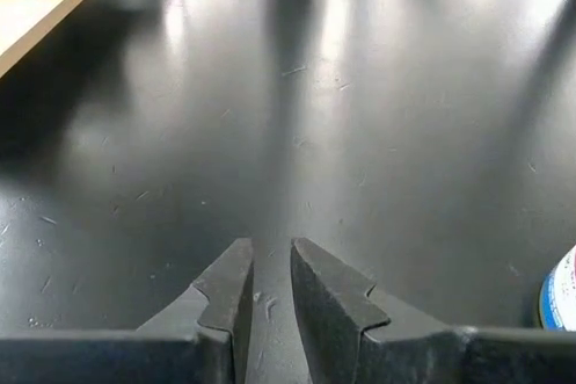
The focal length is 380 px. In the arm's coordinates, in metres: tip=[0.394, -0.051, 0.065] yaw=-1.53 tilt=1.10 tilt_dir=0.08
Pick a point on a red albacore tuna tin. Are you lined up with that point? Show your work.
Red albacore tuna tin: at (575, 292)
Going straight down, the gripper lands at: (277, 347)
Gap right in the picture ~ 0.107 m
Gap up in the picture ~ 0.005 m
Picture right, in the arm's axes = (cos(yaw), sin(yaw)) = (cos(-1.53), sin(-1.53)) = (0.041, -0.999)
Picture up, in the arm's axes = (-sin(yaw), cos(yaw)) = (0.999, 0.041)
Move = gap right * picture right + gap up * picture up = 0.107 * (0.041, -0.999) + 0.005 * (0.999, 0.041) = (0.009, -0.107) m
Target = tip + move = (0.394, -0.051) + (0.009, -0.107) = (0.403, -0.158) m
Length of the move = sqrt(0.009**2 + (-0.107)**2) = 0.107 m
Lined up (within 0.02 m)? 0.107 >= 0.02, so no
